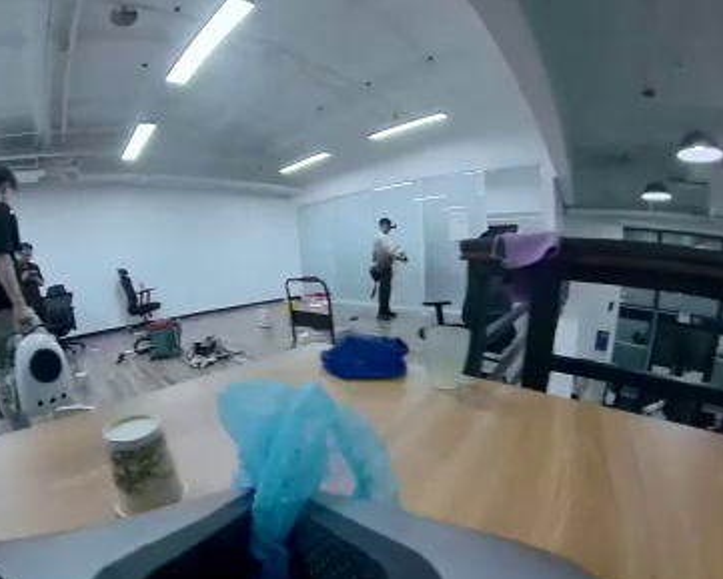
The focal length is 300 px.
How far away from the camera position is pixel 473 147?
4.95 metres

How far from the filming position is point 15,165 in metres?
2.60

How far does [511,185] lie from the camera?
4.64 metres

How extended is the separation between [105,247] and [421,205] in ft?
18.40

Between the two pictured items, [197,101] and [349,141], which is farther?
[349,141]

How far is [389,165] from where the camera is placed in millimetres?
5756

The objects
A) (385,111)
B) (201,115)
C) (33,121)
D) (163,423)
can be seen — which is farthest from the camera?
(385,111)

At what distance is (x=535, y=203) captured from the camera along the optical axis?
14.614 ft

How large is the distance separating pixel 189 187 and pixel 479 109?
5.26 m

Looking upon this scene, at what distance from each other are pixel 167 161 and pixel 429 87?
454.5 cm

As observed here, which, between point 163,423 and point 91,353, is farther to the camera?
point 91,353

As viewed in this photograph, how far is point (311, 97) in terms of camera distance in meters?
4.64

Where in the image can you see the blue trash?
(293, 437)

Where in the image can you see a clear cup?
(443, 353)

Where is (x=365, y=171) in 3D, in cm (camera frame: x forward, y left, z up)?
(603.3, -14.2, 231.8)

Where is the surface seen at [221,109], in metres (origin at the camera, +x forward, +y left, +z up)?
(4.271, 2.038, 3.007)

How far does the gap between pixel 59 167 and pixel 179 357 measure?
382.1 cm

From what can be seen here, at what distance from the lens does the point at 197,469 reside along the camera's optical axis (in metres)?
0.27

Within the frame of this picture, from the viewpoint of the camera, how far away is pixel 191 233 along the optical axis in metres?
5.23
